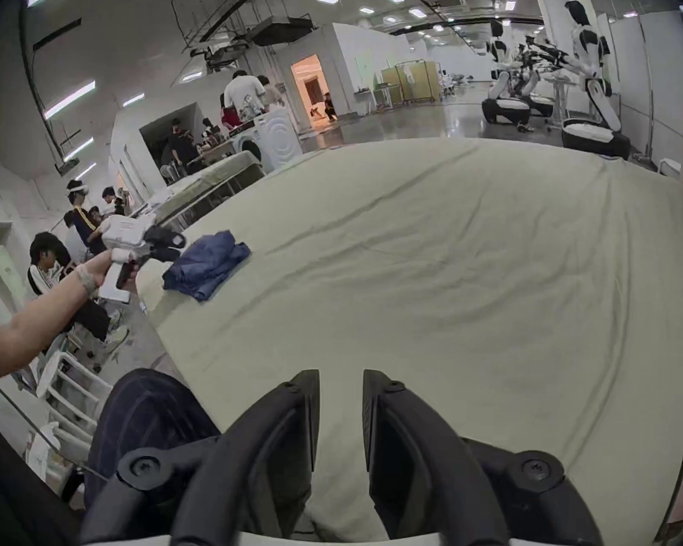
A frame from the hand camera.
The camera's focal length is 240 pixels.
I'd like to know how much farther the surface at (312,205) is than the surface at (441,248) from where the camera is.
It's 281 millimetres farther away.
Is the surface at (379,143) more than 650 millimetres from where the picture was taken? (yes/no)
Yes.
Relative to the camera, is the surface at (233,305) farther off than the surface at (408,175)? (yes/no)
No.
